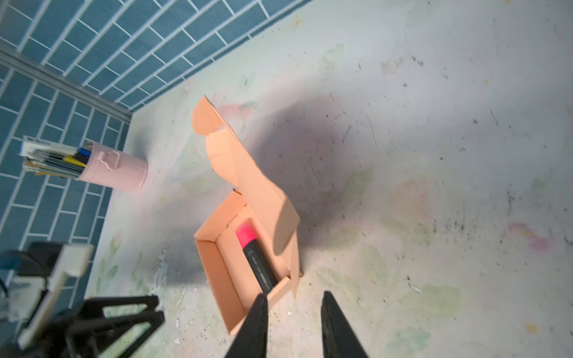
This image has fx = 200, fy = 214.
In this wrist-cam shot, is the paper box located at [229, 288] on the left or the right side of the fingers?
Left.
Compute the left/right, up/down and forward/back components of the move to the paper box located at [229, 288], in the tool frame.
3.6 inches left / 7.0 inches down / 5.7 inches forward.
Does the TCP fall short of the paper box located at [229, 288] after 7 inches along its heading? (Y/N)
N.
